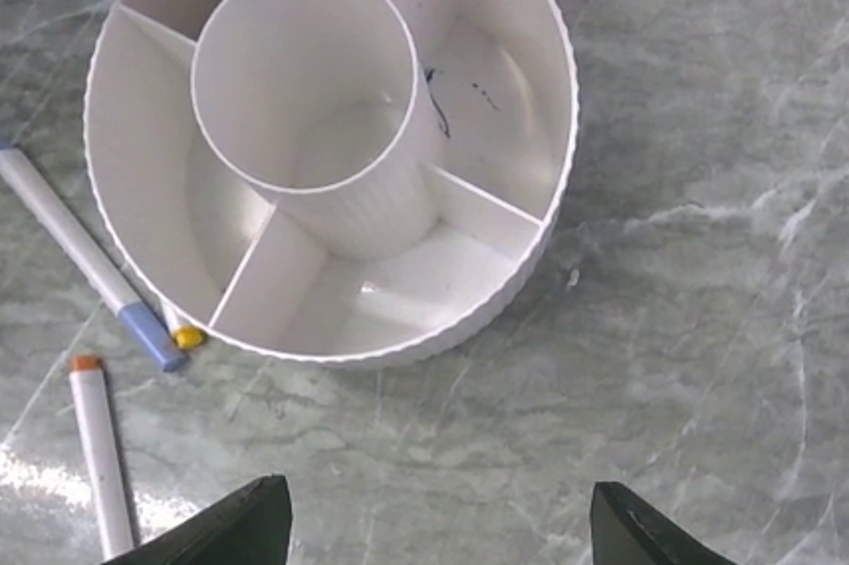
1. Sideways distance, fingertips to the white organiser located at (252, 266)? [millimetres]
It comes to 60 millimetres to the left.
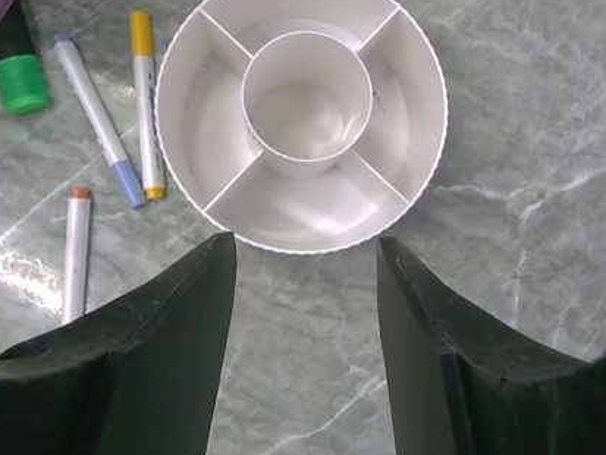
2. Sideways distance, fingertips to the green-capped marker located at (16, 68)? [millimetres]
It comes to 188 millimetres to the left.
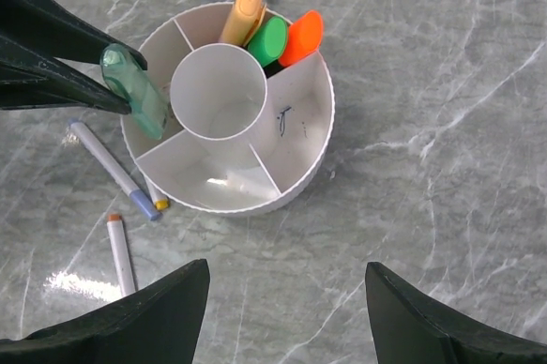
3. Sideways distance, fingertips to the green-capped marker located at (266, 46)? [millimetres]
It comes to 15 millimetres to the left.
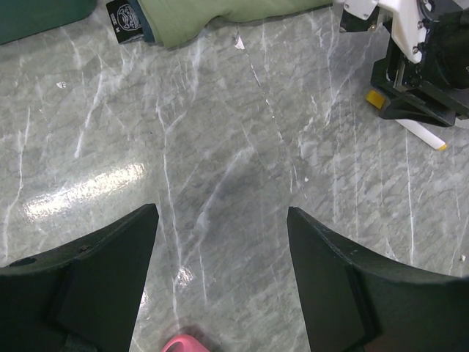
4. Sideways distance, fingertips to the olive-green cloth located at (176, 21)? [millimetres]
It comes to 49 millimetres to the left.
